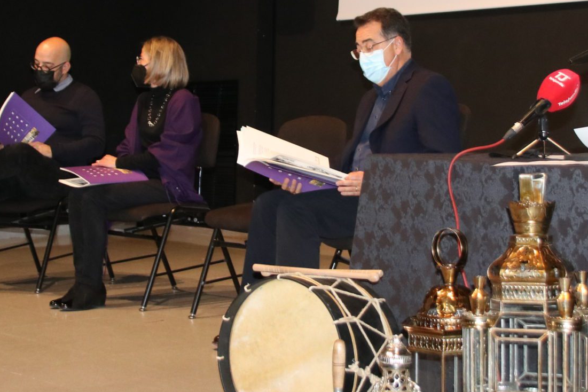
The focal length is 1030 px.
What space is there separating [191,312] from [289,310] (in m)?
2.10

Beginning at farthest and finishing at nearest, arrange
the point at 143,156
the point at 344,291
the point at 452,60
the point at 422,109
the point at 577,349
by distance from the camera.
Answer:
the point at 452,60 → the point at 143,156 → the point at 422,109 → the point at 344,291 → the point at 577,349

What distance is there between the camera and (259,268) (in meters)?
2.45

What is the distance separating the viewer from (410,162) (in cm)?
245

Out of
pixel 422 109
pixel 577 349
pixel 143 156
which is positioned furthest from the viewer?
pixel 143 156

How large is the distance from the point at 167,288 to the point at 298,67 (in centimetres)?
264

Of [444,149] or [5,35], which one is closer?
[444,149]

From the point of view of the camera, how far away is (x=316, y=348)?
92.5 inches

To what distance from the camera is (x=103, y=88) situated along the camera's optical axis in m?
8.02

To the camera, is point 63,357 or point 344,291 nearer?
point 344,291

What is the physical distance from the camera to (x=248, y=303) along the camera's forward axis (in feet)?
8.21

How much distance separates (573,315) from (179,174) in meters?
3.11

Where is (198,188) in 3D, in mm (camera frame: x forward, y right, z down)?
(5194, -480, -38)

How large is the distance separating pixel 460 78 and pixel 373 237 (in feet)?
12.8

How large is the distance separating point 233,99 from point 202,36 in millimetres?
582

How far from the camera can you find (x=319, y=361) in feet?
7.72

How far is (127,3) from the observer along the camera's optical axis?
26.7 feet

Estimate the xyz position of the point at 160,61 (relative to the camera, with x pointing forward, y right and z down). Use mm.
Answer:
(4851, -633, -640)

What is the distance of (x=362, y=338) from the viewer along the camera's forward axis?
7.58 feet

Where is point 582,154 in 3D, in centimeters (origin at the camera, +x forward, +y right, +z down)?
(237, 66, -10)

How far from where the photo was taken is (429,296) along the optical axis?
7.09 feet

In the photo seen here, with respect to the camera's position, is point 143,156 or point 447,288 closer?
point 447,288

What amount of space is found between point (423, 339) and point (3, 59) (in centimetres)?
593
